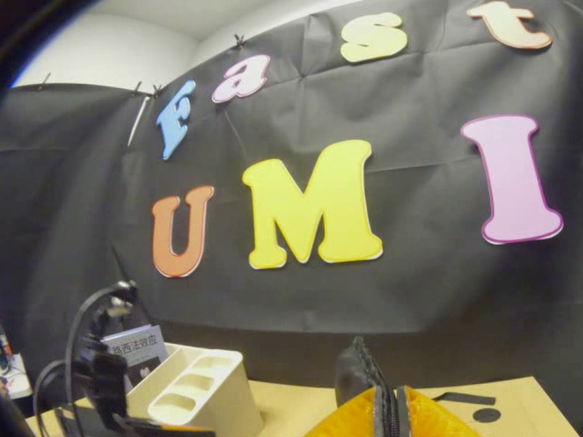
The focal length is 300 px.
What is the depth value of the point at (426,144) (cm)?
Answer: About 56.4 cm from the camera.
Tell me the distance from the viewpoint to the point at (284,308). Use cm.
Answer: It's about 68.1 cm away.
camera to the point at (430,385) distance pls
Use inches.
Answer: The point at (430,385) sits about 20.1 in away.
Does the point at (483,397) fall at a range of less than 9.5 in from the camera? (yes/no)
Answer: no
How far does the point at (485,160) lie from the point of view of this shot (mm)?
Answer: 479 mm.
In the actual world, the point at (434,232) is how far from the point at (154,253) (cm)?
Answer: 90.7 cm
